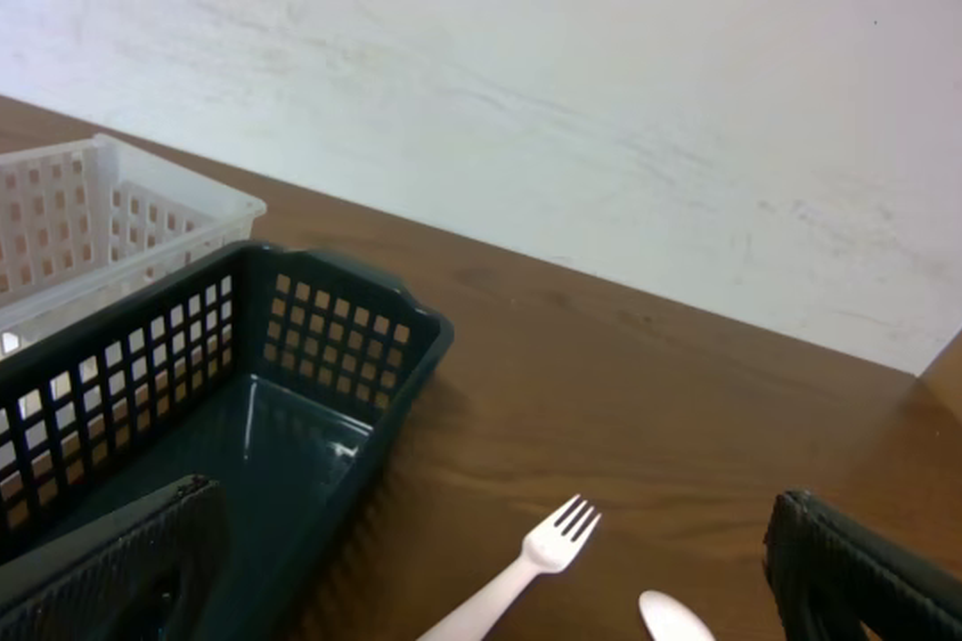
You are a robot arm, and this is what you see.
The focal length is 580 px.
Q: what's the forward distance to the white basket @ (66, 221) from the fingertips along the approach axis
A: Roughly 0.253 m ahead of the tips.
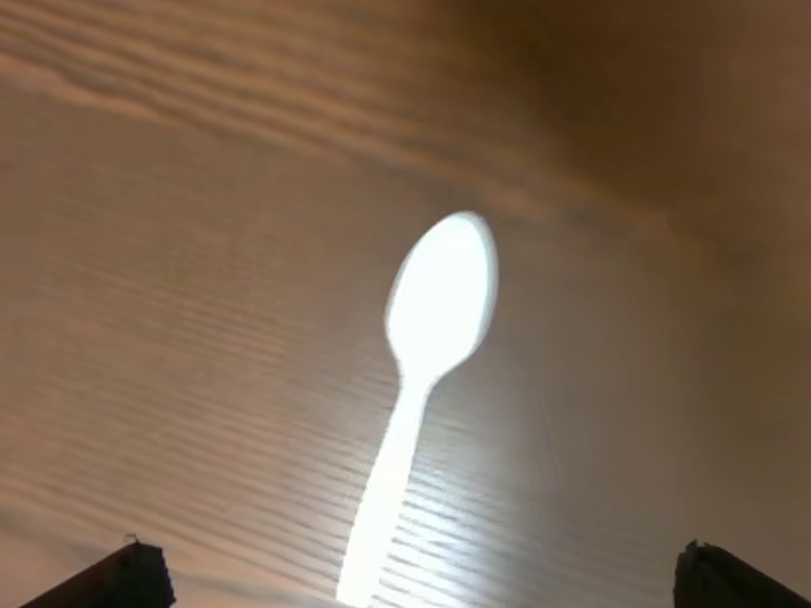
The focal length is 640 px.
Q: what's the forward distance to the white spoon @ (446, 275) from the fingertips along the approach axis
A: Roughly 0.162 m ahead of the tips.
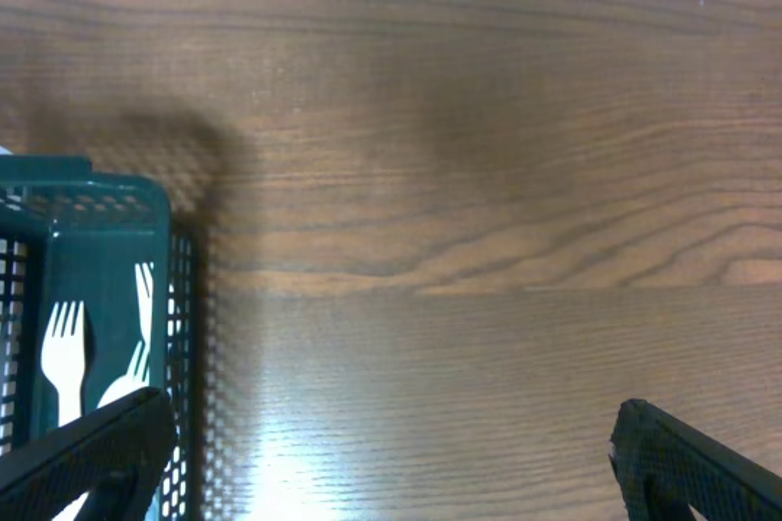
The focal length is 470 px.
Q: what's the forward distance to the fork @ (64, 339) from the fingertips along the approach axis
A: Roughly 0.179 m ahead of the tips.
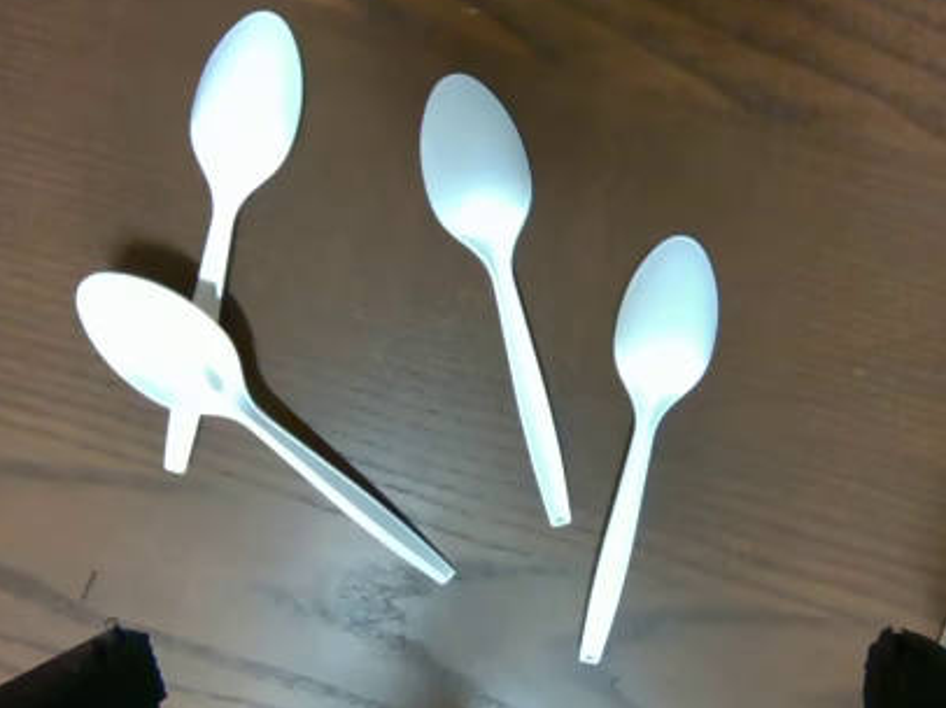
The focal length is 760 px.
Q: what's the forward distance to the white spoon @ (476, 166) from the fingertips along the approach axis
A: Roughly 0.205 m ahead of the tips.
